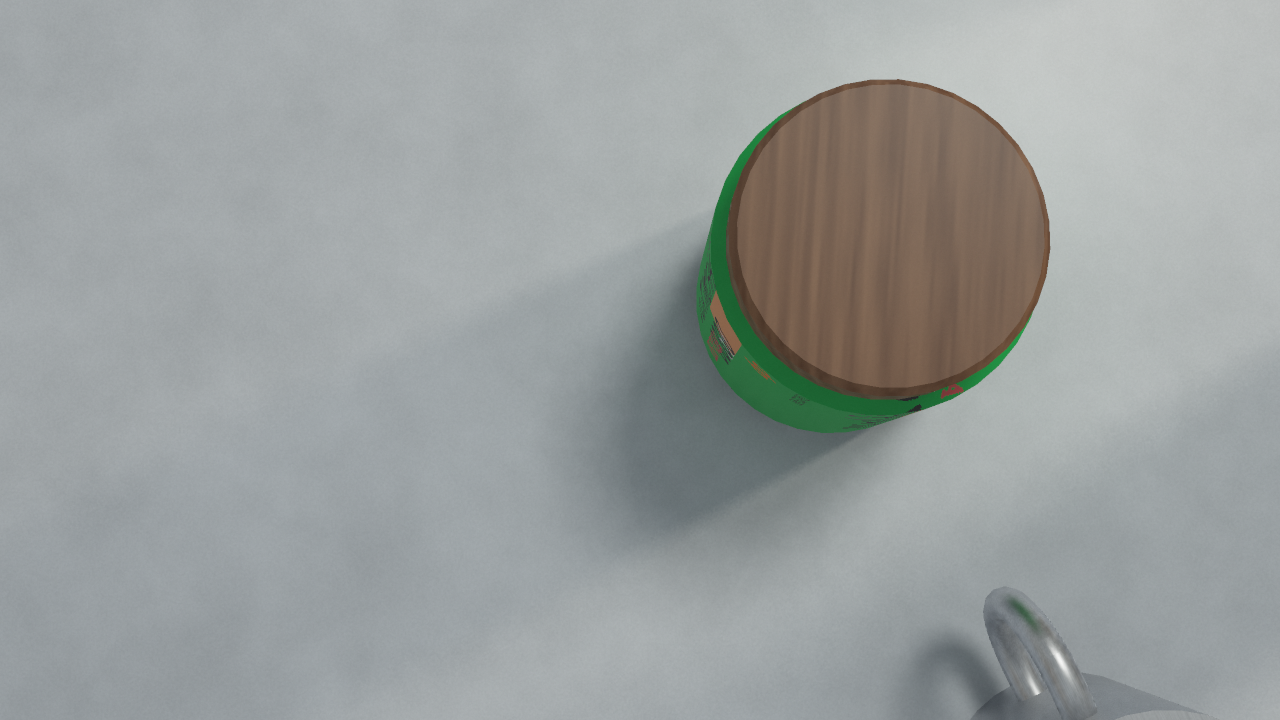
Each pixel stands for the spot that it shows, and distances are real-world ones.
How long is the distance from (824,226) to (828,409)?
0.168ft

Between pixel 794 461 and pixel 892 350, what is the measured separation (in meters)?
0.122

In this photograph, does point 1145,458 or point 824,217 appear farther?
point 1145,458

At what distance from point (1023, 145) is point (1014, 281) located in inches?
5.51

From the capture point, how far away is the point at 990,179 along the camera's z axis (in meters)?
0.359

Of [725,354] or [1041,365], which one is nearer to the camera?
[725,354]

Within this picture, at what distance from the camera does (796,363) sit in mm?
356

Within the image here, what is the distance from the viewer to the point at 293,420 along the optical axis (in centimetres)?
47.1

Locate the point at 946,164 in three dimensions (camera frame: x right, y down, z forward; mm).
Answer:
(76, -49, 359)

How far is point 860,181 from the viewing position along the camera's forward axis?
35.9cm

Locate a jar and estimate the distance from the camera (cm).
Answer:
(871, 256), 35.7 cm

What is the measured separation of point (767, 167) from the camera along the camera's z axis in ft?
1.177

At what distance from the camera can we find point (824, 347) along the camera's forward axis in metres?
0.354

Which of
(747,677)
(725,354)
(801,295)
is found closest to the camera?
(801,295)

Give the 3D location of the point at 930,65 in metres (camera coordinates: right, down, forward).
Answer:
(0.098, -0.099, 0.484)

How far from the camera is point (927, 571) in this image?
1.532 ft

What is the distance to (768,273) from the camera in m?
0.356

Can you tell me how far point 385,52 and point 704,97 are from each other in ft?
0.355
